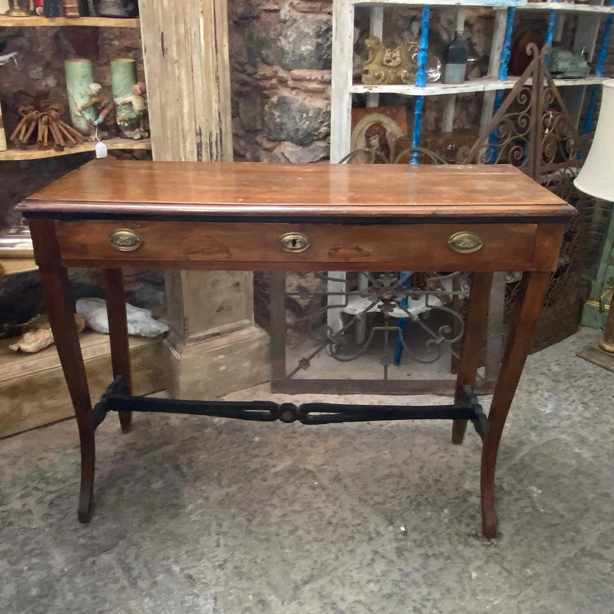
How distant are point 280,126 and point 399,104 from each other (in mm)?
511

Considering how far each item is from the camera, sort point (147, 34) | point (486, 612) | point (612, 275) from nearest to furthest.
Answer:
point (486, 612) → point (147, 34) → point (612, 275)

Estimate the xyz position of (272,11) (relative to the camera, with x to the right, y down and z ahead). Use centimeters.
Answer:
(-13, -111, 227)

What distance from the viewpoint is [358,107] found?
2.45 metres

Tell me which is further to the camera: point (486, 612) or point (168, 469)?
point (168, 469)

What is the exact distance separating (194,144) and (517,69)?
1.55 meters

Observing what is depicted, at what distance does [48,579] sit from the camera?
1627mm

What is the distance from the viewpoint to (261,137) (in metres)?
2.48

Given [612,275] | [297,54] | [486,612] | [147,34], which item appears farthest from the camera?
[612,275]

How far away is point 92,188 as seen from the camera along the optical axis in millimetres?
1497

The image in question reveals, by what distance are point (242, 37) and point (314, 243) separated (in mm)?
1408

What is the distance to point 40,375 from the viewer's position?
2156mm

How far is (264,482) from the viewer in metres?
1.99

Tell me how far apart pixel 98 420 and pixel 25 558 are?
0.42 meters

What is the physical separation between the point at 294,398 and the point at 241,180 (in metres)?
1.08

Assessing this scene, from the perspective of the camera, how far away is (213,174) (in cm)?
168

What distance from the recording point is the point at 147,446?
2.16 m

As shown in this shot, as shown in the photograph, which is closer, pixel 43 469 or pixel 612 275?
pixel 43 469

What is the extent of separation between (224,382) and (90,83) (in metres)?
1.20

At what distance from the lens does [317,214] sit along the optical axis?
1.37 m

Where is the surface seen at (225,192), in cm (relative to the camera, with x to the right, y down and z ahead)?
(-20, -28, 149)

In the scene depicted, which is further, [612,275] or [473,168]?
[612,275]

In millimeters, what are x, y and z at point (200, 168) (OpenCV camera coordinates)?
(-312, -406, 1767)
